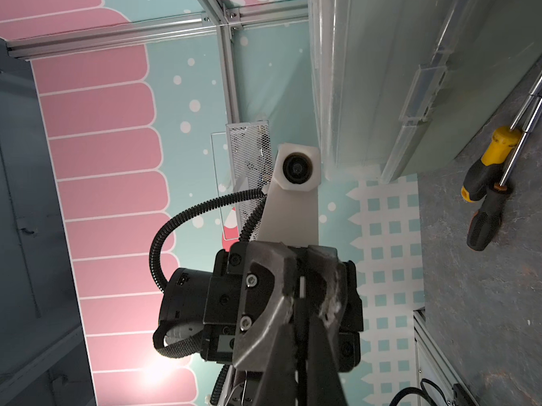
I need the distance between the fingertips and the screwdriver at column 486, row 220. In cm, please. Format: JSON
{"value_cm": 34.8}
